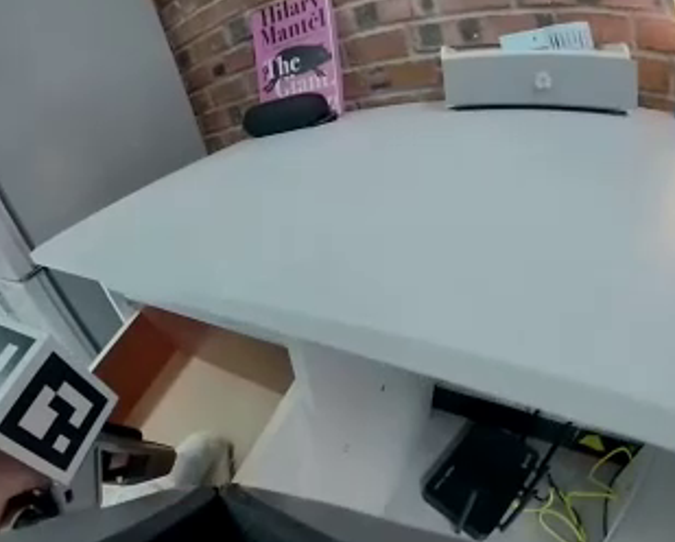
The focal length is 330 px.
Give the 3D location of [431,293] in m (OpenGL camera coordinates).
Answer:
(0.032, -0.007, -0.119)

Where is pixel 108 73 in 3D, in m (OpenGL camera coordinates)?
(-0.409, 0.414, -0.519)

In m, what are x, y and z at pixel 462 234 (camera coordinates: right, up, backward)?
(0.055, 0.016, -0.155)

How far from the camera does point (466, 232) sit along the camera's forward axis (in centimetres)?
15.6

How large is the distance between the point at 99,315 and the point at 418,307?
63.8 cm

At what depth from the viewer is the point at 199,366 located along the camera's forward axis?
431 millimetres

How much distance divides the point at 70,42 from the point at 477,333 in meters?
0.755

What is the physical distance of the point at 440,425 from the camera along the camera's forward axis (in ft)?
2.787

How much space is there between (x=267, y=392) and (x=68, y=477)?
0.893 ft

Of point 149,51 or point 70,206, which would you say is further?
point 149,51

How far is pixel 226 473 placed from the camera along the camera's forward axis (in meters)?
0.299

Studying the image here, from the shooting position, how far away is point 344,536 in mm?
68

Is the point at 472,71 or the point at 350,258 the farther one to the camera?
the point at 472,71

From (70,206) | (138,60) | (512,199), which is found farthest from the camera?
(138,60)

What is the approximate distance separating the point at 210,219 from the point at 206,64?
69.9 cm

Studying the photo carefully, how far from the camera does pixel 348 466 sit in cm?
37.4

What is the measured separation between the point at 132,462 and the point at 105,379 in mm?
230

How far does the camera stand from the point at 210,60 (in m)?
0.709

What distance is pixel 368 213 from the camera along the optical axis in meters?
0.191

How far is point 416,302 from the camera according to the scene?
116mm

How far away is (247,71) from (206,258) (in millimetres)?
694

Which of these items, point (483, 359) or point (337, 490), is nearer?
point (483, 359)

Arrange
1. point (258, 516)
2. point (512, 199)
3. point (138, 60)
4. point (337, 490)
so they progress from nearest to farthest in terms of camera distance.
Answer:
point (258, 516) < point (512, 199) < point (337, 490) < point (138, 60)
